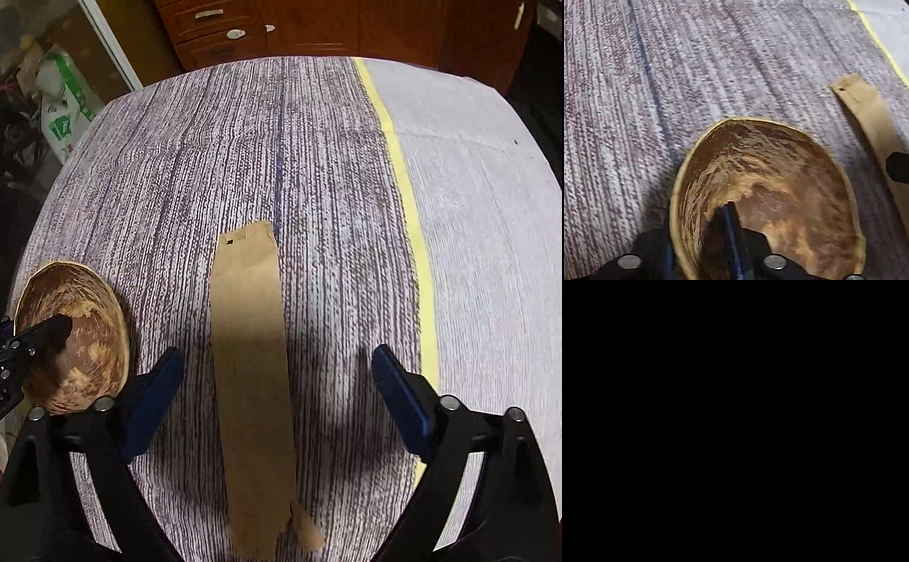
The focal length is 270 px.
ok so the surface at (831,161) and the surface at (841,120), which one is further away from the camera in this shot surface at (841,120)
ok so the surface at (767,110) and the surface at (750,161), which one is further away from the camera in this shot surface at (767,110)
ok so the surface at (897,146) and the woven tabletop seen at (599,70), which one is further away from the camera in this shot surface at (897,146)
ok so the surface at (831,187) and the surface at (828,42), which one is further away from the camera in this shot surface at (828,42)
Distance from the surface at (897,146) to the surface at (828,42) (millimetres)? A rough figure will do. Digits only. 109
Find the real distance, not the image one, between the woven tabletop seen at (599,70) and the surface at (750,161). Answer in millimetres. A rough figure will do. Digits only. 111
